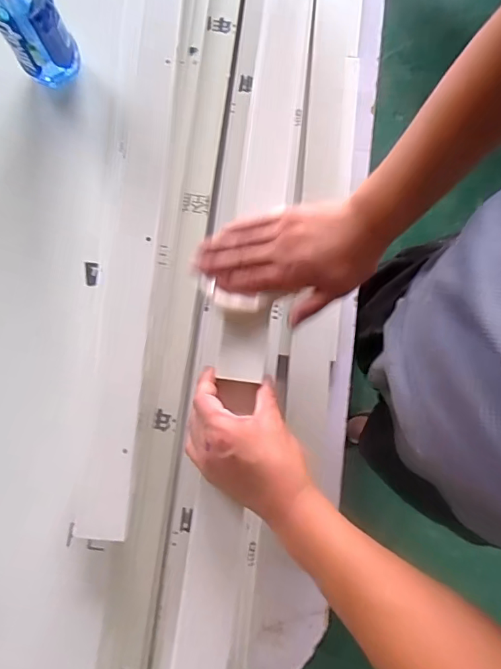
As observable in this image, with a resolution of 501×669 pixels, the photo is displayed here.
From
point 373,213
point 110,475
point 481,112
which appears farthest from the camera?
point 110,475

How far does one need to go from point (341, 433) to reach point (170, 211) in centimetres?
35.4

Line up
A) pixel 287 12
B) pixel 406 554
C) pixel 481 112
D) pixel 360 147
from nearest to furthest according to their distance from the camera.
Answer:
pixel 481 112
pixel 287 12
pixel 360 147
pixel 406 554

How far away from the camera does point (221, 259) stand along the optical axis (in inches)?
18.40

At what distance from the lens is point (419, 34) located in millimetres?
1672

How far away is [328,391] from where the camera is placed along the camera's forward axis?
60.7cm

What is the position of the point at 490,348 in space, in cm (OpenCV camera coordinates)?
(14.9, 0.8, 29.3)

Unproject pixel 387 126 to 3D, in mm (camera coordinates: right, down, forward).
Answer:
(522, -793, 1736)

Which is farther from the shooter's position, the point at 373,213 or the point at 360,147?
the point at 360,147

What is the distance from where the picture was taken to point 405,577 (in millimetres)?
371

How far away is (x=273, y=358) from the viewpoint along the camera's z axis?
603 millimetres

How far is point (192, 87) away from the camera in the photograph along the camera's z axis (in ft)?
1.96

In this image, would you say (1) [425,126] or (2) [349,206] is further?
(2) [349,206]

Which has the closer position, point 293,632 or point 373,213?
point 373,213

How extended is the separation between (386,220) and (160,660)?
1.750 ft

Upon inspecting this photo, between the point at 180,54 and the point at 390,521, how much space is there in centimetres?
117.2

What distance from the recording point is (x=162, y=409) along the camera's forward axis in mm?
576

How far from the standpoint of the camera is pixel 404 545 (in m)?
1.22

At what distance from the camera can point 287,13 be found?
0.56 m

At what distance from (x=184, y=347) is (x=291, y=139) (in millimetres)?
320

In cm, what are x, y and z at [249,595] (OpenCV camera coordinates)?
(-0.1, 30.2, 57.2)

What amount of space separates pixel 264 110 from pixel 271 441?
0.44m

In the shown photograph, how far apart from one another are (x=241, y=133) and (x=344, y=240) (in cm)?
27.9
